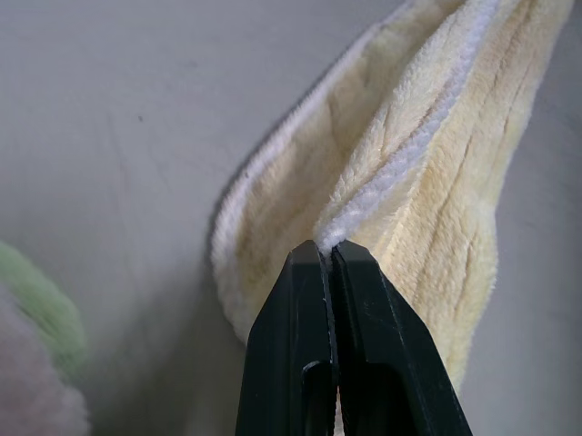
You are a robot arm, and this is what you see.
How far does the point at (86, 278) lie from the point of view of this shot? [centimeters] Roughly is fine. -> 13 centimeters
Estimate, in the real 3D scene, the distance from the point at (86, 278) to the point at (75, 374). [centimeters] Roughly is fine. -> 3 centimeters
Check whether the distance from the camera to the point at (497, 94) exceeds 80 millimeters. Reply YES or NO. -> YES
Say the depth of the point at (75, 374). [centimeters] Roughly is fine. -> 11 centimeters
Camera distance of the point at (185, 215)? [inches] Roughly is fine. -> 6 inches
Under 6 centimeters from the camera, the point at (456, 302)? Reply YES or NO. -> NO
